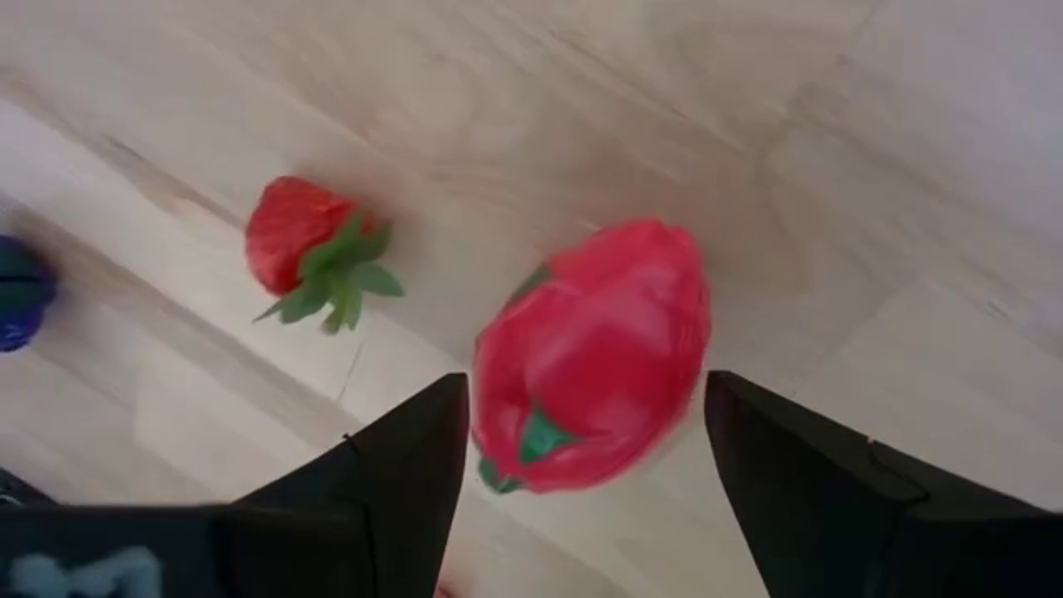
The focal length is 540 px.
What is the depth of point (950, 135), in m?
0.102
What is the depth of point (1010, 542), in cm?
4.4
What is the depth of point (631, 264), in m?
0.104
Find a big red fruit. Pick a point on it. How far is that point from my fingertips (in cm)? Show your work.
Where the fingertips would meet: at (585, 393), depth ≈ 10.9 cm
Big red fruit: at (592, 357), depth ≈ 10.0 cm
Forward = object depth − fingertip depth = 10.0 − 10.9 = -0.9 cm
Right of the fingertips ≈ 0.0 cm
Down from the fingertips ≈ -0.8 cm
Total distance = √(forward² + right² + down²) = √((-0.9)² + 0.0² + (-0.8)²) = 1.2 cm
